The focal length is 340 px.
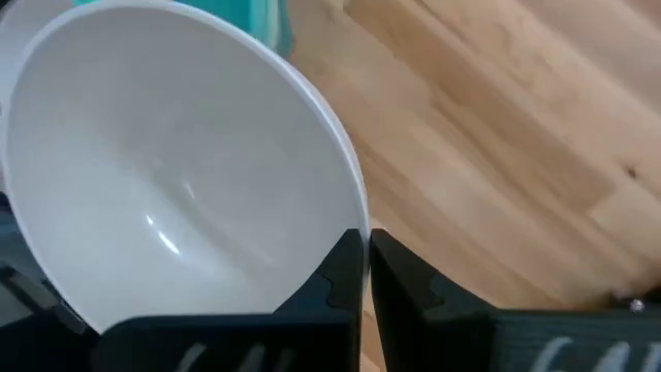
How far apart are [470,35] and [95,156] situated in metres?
0.292

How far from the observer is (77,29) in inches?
4.37

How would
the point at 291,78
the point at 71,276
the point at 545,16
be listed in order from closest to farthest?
the point at 291,78, the point at 71,276, the point at 545,16

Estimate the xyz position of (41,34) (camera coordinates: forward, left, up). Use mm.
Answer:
(112, 99, 51)

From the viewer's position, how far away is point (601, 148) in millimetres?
290

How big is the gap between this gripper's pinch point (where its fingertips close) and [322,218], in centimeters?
3.0

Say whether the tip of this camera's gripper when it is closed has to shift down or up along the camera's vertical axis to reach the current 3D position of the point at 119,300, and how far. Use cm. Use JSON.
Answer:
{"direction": "down", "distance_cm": 3.2}

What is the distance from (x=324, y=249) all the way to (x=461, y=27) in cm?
25.4

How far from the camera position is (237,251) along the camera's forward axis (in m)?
0.160

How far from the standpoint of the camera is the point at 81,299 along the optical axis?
0.468ft

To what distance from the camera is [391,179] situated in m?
0.337

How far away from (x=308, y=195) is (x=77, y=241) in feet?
0.347

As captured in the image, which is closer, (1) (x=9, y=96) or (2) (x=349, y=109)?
(1) (x=9, y=96)

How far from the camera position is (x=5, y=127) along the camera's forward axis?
12.6 centimetres

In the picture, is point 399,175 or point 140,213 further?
point 399,175

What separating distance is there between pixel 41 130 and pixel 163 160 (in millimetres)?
45

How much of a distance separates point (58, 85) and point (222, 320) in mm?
140

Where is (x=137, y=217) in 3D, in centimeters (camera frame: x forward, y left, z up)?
(15.9, 9.5, -1.4)

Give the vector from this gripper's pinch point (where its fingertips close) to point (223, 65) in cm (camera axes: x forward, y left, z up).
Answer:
(1.0, 5.1, 6.2)

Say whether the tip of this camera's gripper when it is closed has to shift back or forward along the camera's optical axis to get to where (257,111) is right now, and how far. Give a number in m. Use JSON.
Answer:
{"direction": "forward", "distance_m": 0.020}

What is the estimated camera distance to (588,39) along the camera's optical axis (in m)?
0.274

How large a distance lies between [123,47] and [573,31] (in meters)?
0.323

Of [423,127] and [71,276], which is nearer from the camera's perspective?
[71,276]

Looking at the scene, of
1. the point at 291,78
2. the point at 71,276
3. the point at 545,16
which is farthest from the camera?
the point at 545,16

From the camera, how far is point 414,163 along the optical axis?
1.078 ft

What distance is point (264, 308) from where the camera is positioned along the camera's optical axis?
0.151 m

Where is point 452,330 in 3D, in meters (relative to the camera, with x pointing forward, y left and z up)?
(0.047, -0.016, -0.020)
